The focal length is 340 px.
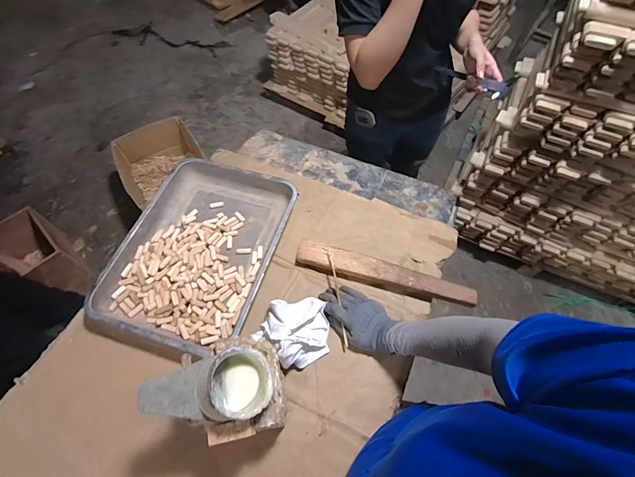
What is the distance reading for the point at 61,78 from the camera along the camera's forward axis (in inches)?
83.92

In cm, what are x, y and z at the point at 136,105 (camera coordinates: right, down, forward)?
(-109.6, -80.5, 203.2)

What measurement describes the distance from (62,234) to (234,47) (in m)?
1.552

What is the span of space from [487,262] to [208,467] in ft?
4.550

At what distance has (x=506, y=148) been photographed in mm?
1078

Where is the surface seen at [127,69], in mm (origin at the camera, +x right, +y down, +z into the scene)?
(-1247, -1110, 2201)

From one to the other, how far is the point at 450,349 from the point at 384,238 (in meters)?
0.315

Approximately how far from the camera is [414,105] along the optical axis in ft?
2.815

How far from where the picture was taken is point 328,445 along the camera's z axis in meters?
0.530

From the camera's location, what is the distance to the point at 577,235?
3.949 feet

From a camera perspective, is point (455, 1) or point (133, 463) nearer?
point (133, 463)

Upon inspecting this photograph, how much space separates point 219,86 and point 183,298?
74.60 inches

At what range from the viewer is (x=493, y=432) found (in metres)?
0.233

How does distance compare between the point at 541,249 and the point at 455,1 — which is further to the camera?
the point at 541,249

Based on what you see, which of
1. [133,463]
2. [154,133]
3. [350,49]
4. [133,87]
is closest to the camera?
[133,463]

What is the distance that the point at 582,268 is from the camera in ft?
4.220

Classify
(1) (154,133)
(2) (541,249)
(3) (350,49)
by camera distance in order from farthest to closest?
(1) (154,133)
(2) (541,249)
(3) (350,49)

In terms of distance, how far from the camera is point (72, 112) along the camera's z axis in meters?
2.015

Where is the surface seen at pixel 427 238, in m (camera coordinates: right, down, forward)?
(0.233, 0.001, 0.711)

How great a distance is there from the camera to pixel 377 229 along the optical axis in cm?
72.2

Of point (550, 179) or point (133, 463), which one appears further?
point (550, 179)

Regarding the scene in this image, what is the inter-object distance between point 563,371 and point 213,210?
2.203 feet

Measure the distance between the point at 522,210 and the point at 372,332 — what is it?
966 millimetres
